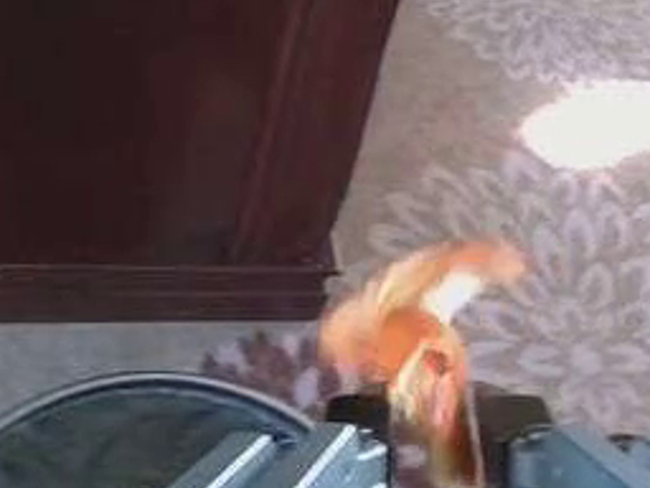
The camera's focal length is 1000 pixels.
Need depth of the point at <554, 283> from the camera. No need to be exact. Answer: Depth: 35 inches.
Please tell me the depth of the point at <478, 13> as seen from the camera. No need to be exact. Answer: I'd estimate 42 inches.
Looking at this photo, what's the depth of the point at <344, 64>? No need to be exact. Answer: 24 inches, roughly.
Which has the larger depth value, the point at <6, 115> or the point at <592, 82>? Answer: The point at <592, 82>, by depth.
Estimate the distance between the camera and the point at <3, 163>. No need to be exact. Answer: I'd estimate 29 inches.
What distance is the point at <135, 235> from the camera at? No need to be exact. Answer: Its depth is about 29 inches.
